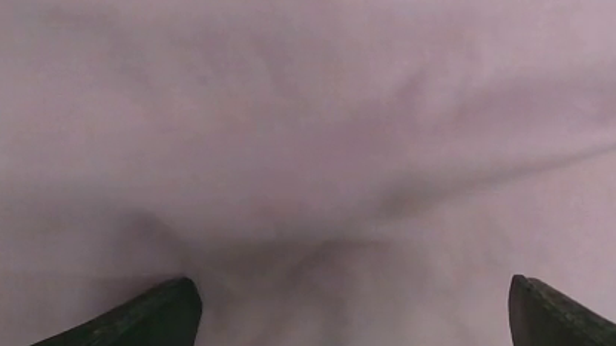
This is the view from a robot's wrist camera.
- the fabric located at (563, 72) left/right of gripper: Right.
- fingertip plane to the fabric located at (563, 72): 6.9 cm.
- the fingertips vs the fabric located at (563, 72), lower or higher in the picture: Lower.
